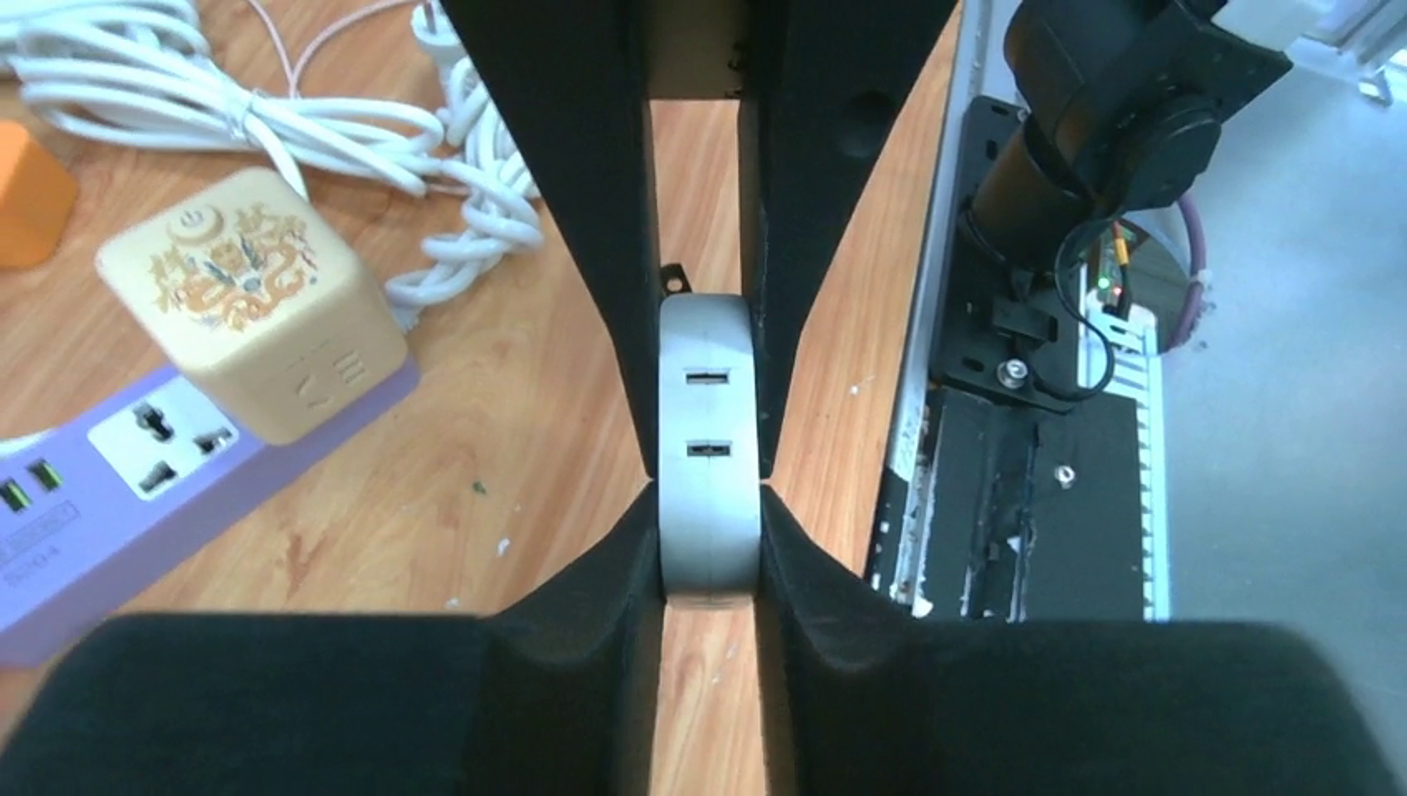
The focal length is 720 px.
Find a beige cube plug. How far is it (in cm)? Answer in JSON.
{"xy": [246, 286], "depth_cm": 19.9}
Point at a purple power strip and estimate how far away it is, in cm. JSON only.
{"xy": [95, 539], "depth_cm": 22.0}
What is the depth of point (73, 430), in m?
0.232
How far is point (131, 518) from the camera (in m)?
0.224
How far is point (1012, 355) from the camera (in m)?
0.338
